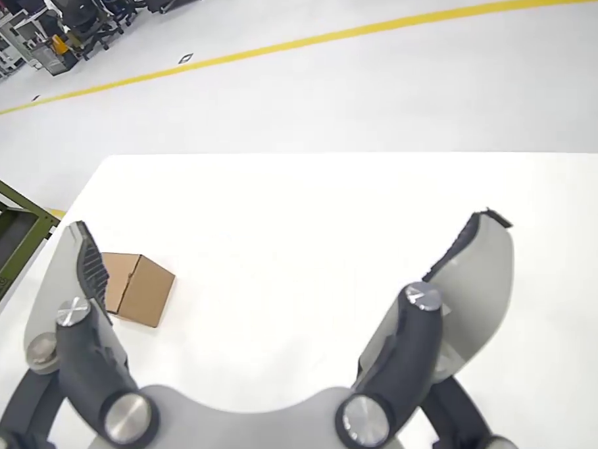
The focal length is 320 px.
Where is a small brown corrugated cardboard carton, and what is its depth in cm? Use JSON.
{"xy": [138, 284], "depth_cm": 43.7}
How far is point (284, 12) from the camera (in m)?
2.481
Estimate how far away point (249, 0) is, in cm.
298.7
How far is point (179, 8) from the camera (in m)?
3.874
